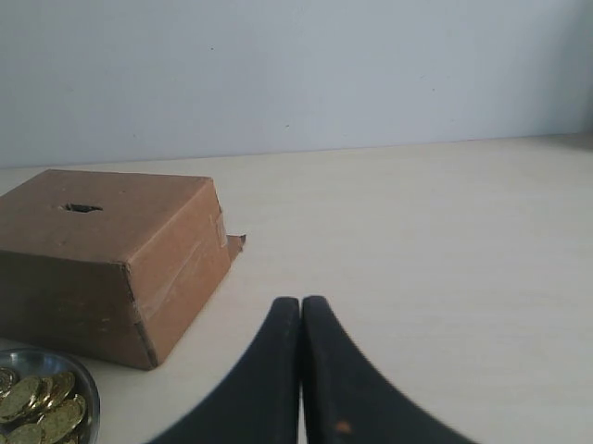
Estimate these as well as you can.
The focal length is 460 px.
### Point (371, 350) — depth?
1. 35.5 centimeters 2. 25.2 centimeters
1.

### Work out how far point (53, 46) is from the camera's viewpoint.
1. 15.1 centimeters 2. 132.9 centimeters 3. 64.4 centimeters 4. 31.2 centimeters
3.

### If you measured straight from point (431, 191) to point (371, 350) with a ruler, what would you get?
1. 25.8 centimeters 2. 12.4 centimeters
1.

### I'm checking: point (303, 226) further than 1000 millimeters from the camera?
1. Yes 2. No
2.

